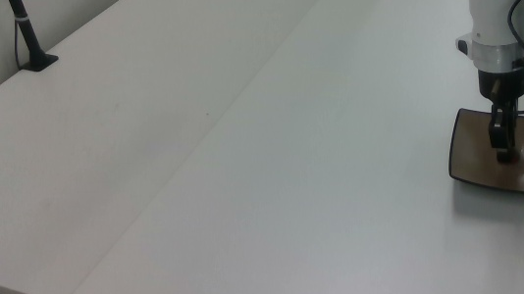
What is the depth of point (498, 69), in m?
0.912
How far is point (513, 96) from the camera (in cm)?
94.1
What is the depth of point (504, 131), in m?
0.942
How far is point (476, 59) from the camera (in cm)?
93.5
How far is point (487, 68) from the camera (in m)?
0.922
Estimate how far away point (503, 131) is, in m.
0.943
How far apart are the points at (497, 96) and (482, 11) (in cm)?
14.7
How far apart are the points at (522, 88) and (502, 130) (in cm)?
7.3
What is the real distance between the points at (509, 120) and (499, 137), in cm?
4.0
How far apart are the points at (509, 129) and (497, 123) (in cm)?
4.7
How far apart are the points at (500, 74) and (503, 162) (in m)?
0.159
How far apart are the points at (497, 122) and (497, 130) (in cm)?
1.4
